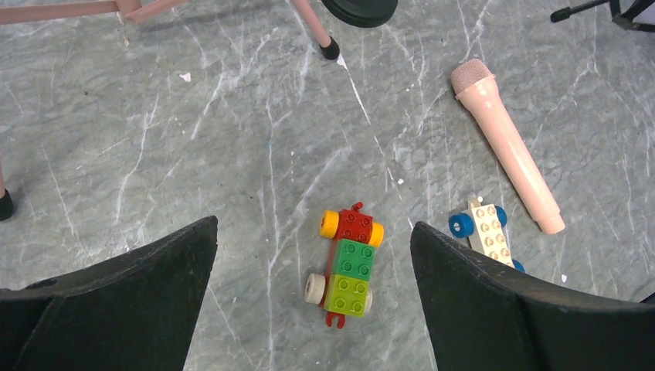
the salmon pink microphone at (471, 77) forward separation from the fingertips along the approach axis ... 11 inches.
the salmon pink microphone sideways distance from gripper ... Right by 7 inches.
the colourful brick car at (337, 290) separation from fingertips ... 6 inches.
